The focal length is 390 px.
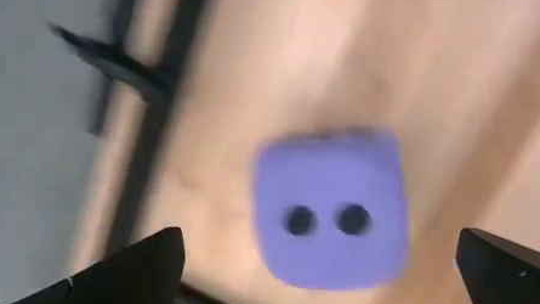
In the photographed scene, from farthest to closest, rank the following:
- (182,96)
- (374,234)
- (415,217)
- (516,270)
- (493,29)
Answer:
1. (182,96)
2. (415,217)
3. (493,29)
4. (374,234)
5. (516,270)

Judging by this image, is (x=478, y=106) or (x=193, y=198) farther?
(x=193, y=198)

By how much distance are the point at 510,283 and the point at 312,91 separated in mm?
204

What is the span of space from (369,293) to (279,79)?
0.555 feet

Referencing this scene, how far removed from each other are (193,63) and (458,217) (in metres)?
0.214

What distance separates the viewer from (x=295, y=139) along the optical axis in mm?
279

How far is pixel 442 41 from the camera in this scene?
24.7cm

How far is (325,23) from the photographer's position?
263 millimetres

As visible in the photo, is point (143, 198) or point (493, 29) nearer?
point (493, 29)

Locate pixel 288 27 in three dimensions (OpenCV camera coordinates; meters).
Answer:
(0.013, -0.083, 0.269)

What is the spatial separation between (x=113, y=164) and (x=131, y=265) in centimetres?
25.0

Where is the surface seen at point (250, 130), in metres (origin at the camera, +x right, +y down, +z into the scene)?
(-0.014, -0.015, 0.286)

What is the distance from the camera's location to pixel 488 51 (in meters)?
0.241

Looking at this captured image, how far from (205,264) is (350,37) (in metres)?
0.202

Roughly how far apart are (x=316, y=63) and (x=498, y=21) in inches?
4.51

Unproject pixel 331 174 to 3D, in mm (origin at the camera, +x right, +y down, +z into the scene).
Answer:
(32, 12, 199)

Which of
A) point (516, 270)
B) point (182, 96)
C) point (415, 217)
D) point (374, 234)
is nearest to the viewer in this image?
point (516, 270)

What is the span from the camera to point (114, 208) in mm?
315

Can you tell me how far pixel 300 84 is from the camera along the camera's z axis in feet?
0.895

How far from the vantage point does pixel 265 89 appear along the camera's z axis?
0.279 meters

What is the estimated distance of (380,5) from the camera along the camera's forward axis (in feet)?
0.830

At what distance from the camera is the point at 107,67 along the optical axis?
265 mm

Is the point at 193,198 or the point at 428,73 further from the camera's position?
the point at 193,198
